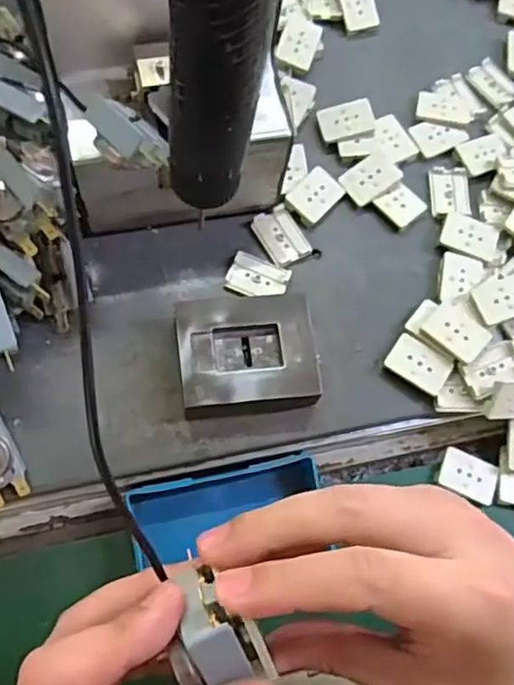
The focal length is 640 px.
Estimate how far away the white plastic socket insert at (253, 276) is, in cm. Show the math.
Endpoints: (229, 267), (286, 291)
True span ≈ 4.0 cm
Apparent span = √((286 - 229)² + (291 - 267)²) = 62 px
Distance = focal length · true span / apparent span = 640 · 4.0 / 62 = 41.3 cm
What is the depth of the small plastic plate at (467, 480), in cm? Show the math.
Endpoints: (440, 465), (496, 490)
True span ≈ 4.0 cm
Apparent span = √((496 - 440)² + (490 - 465)²) = 61 px
Distance = focal length · true span / apparent span = 640 · 4.0 / 61 = 42.0 cm
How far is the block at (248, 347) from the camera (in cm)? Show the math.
Endpoints: (177, 359), (315, 343)
True span ≈ 8.3 cm
Apparent span = √((315 - 177)² + (359 - 343)²) = 139 px
Distance = focal length · true span / apparent span = 640 · 8.3 / 139 = 38.2 cm
